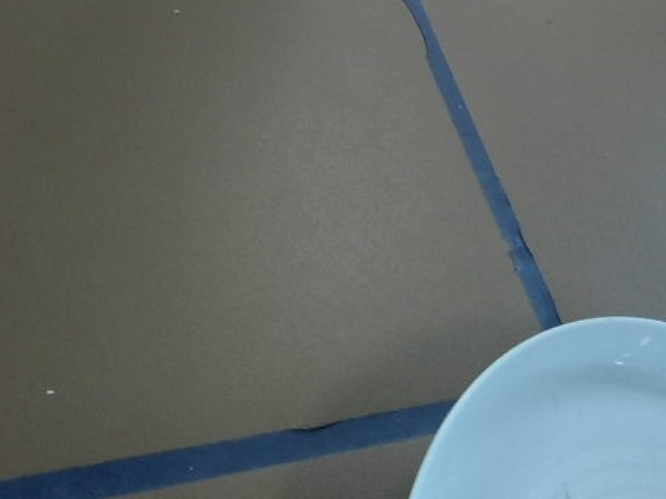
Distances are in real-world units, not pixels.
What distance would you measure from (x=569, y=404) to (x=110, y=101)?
18.9 centimetres

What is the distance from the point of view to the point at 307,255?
9.05 inches

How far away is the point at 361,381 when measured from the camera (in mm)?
209

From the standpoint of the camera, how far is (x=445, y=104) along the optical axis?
0.942ft

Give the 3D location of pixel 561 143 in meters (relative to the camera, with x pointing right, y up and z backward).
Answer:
(0.099, 0.046, -0.290)

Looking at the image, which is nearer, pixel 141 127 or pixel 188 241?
pixel 188 241

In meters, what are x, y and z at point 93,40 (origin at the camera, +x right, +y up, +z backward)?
(-0.091, 0.079, -0.259)

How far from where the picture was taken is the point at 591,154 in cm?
29.0

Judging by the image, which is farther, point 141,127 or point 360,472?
point 141,127

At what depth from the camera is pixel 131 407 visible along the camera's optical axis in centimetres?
18.8

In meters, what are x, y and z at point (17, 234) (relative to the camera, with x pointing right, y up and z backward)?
(-0.098, 0.005, -0.209)

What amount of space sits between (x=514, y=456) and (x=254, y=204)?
12.0cm

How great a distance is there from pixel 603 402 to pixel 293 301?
0.105 metres

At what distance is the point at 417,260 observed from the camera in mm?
240

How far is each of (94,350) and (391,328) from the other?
0.307 ft

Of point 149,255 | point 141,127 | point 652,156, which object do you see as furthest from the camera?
point 652,156

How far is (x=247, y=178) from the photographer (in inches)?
9.51

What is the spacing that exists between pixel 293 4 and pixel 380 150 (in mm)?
84

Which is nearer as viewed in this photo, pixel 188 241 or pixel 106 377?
pixel 106 377

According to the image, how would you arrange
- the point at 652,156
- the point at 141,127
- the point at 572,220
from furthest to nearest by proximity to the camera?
1. the point at 652,156
2. the point at 572,220
3. the point at 141,127

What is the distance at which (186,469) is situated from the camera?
7.16 inches

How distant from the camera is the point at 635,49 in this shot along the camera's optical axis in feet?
1.123

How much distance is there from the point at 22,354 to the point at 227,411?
0.060 m
